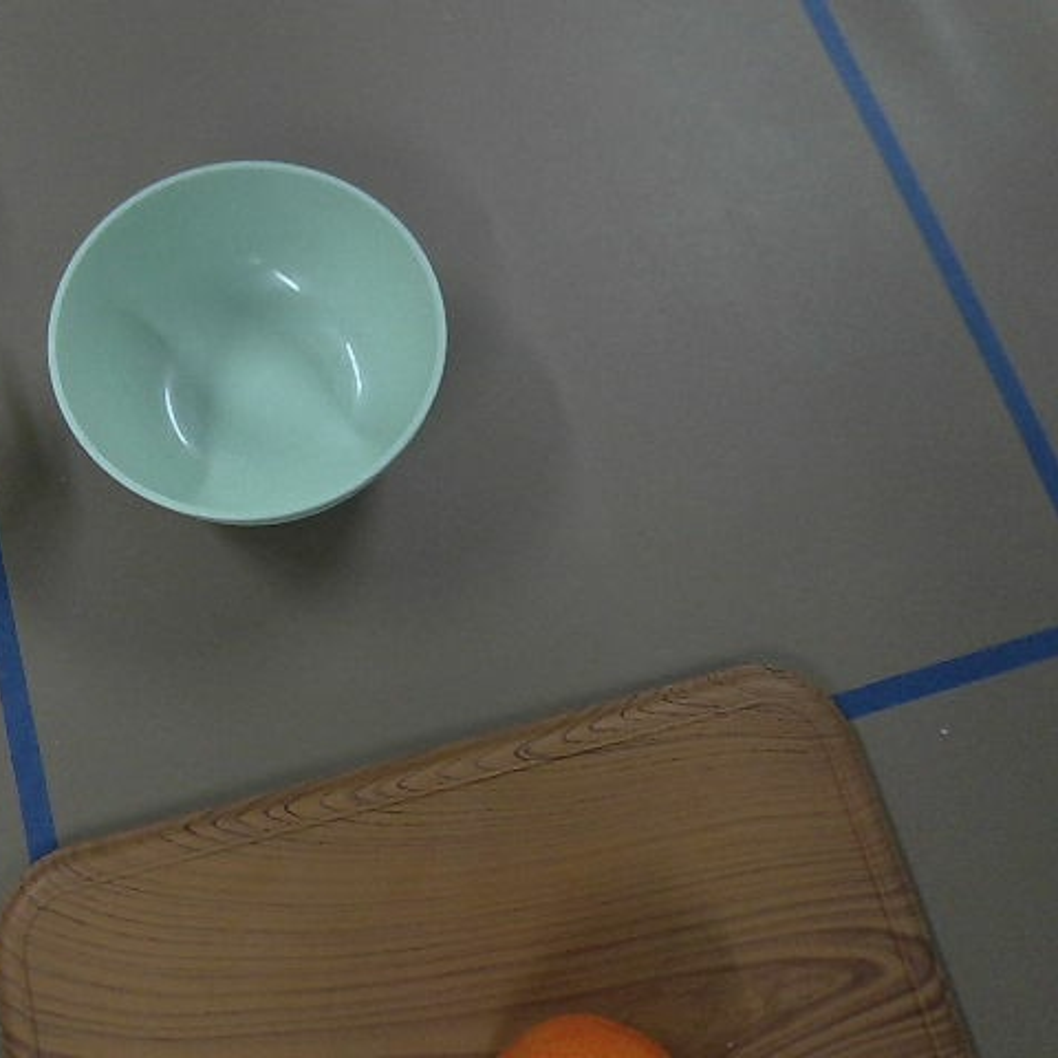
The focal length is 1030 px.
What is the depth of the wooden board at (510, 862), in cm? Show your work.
True size ≈ 29.2 cm
Edges: (42, 862), (900, 862)
Apparent size = 900 - 42 = 858 px
Depth = focal length * true size / apparent size = 1030 * 29.2 / 858 = 35.1 cm
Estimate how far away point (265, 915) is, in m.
0.342
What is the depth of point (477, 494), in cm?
39.5
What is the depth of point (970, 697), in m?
0.369
